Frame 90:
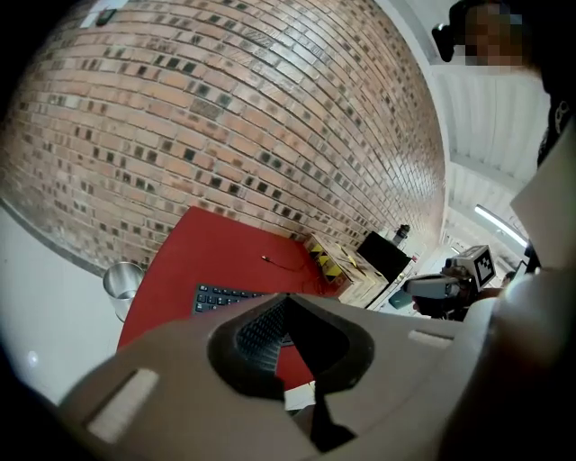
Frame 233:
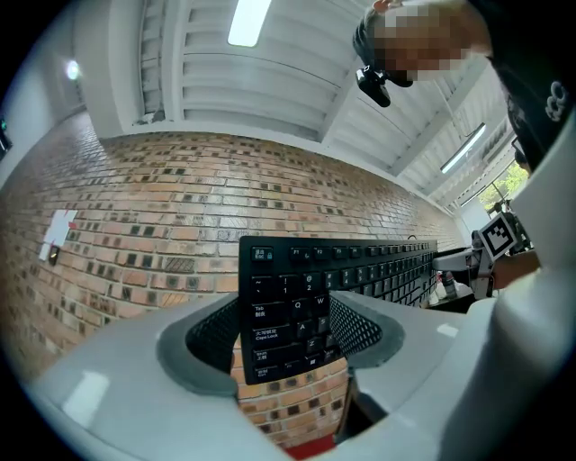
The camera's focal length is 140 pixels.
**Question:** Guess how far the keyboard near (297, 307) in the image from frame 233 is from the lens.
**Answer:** Maybe 9.1 cm.

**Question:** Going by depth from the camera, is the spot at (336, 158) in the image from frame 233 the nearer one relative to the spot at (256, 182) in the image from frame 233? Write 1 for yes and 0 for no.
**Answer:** 0

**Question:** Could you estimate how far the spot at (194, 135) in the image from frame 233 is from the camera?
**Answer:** I'd estimate 76.6 cm.

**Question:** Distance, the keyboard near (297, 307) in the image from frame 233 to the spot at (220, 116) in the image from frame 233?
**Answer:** I get 166.5 cm.

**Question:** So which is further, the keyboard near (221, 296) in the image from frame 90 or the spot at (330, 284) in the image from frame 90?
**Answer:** The spot at (330, 284) in the image from frame 90 is further away.

